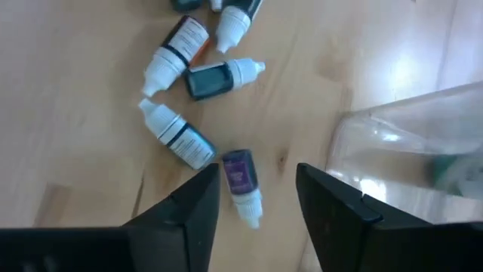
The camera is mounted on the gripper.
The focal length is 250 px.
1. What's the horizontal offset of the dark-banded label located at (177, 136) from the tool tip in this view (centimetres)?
Left: 4.4 centimetres.
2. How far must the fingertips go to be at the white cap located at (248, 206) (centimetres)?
About 4.3 centimetres.
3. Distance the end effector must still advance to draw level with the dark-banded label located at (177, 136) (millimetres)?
About 25 millimetres.
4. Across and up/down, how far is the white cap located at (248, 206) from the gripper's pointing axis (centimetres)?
Left: 0.6 centimetres; down: 3.4 centimetres.
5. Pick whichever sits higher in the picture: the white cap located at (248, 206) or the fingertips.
The fingertips.
